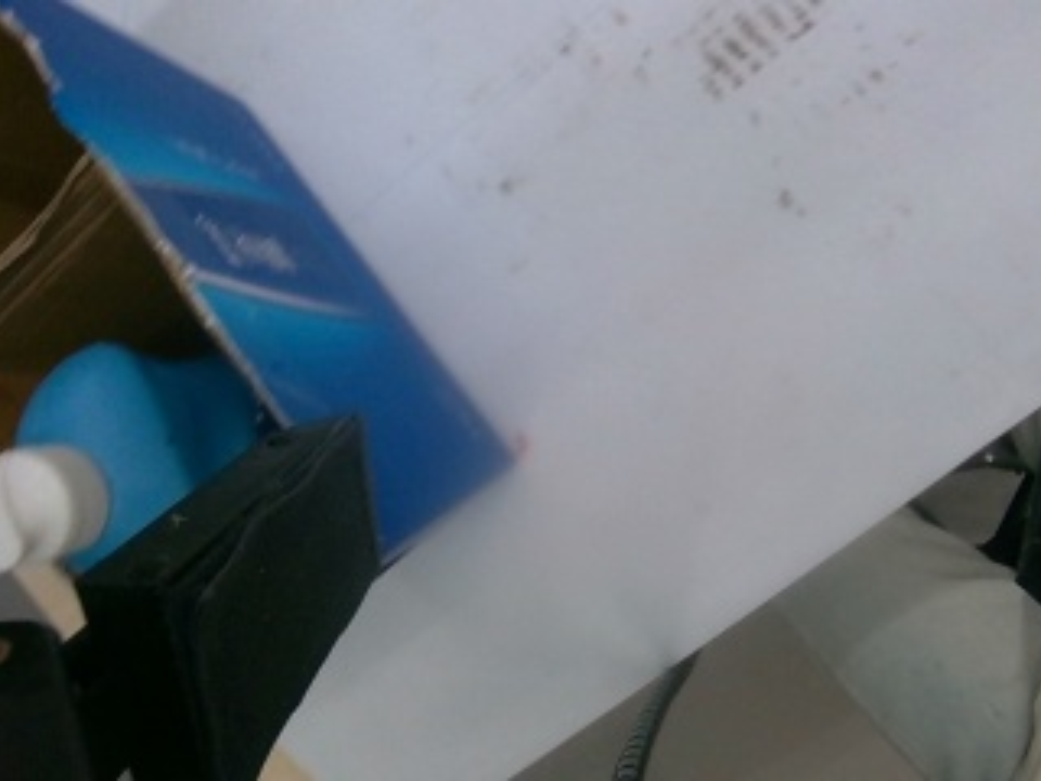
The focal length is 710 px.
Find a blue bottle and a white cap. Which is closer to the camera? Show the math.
Blue bottle: at (138, 431), depth ≈ 22.0 cm
White cap: at (24, 509), depth ≈ 19.1 cm
Comparison: 19.1 < 22.0
Closer to the camera: white cap
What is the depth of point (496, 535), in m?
0.384
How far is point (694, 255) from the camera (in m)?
0.364
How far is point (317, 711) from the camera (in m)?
0.402
